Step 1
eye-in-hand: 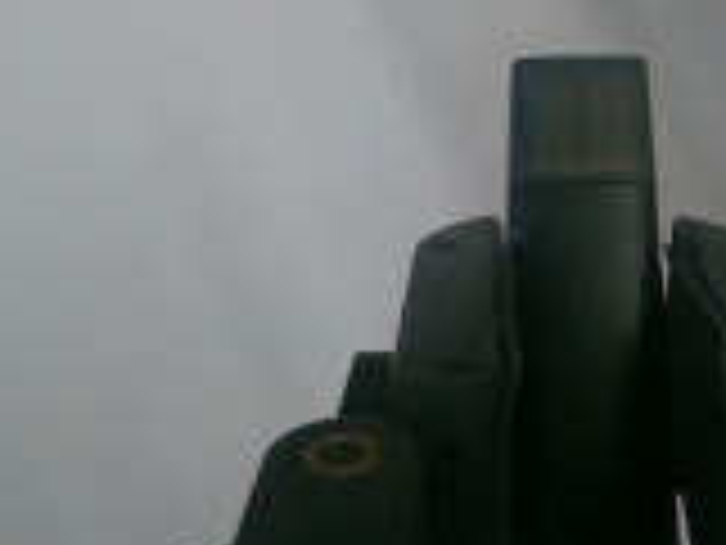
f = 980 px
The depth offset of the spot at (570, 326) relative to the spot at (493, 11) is -14.4 cm.
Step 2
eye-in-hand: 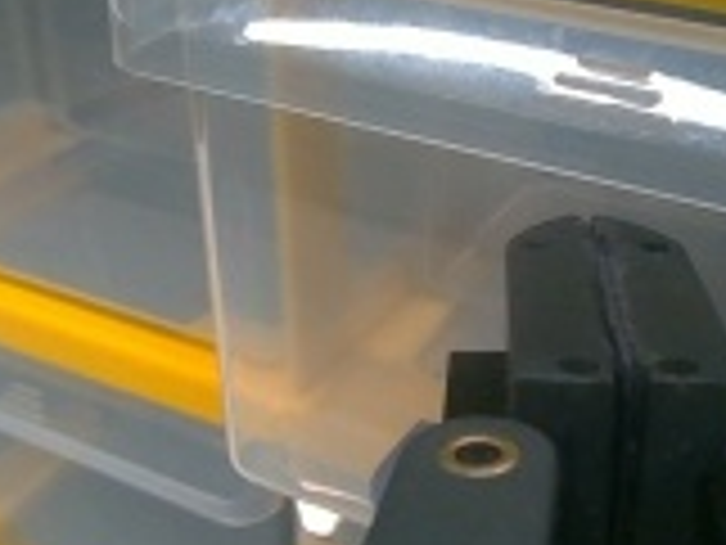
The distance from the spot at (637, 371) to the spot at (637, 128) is 2.1 cm.
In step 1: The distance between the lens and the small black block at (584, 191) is 9.0 cm.
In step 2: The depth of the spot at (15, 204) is 20.1 cm.
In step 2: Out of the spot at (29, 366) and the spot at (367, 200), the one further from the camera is the spot at (29, 366).
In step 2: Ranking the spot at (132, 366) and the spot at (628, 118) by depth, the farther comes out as the spot at (132, 366).
